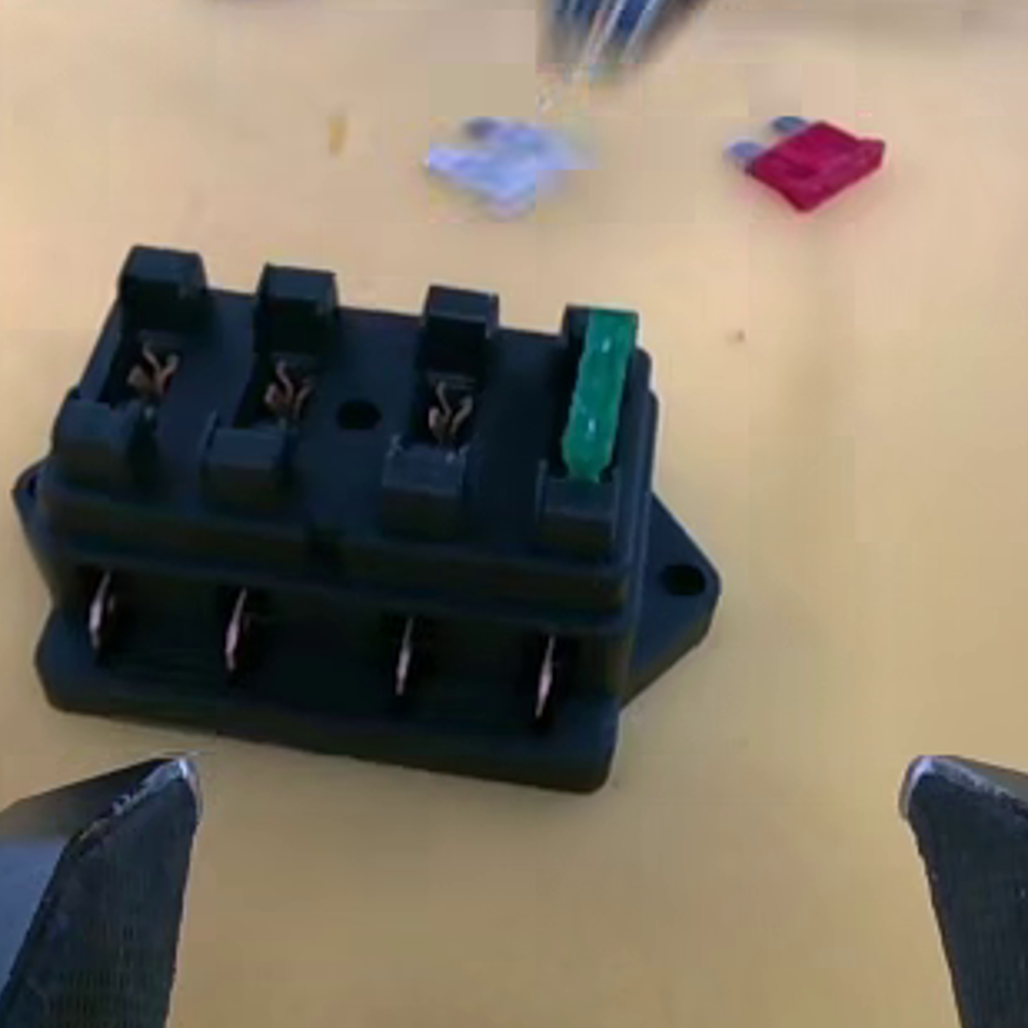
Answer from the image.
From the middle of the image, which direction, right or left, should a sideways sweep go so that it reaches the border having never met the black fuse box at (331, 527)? right
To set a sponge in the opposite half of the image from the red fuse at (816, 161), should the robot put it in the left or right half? left
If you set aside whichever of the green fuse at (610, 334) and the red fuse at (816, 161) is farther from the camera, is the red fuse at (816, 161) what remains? no
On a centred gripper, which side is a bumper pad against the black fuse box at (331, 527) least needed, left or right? right
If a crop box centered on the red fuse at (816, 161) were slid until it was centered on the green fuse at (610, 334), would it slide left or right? left
